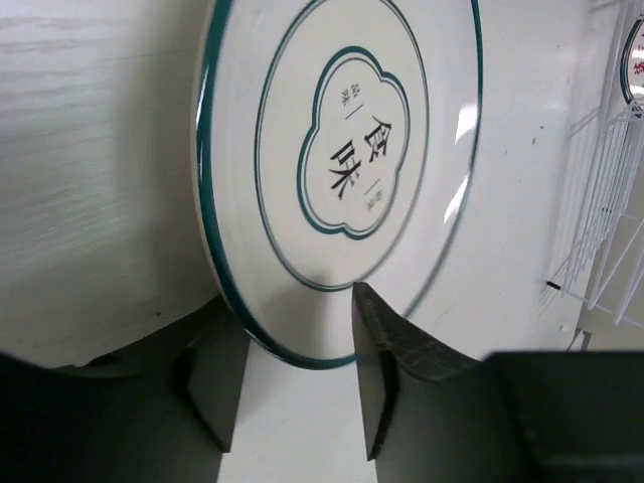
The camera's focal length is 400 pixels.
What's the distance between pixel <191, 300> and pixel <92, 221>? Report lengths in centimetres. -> 4.2 centimeters
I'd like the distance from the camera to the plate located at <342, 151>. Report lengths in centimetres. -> 15.5 centimeters
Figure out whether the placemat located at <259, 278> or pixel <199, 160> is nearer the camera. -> I'd need a view that shows the placemat, and this one doesn't.
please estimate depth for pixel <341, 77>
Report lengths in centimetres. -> 14.5 centimeters
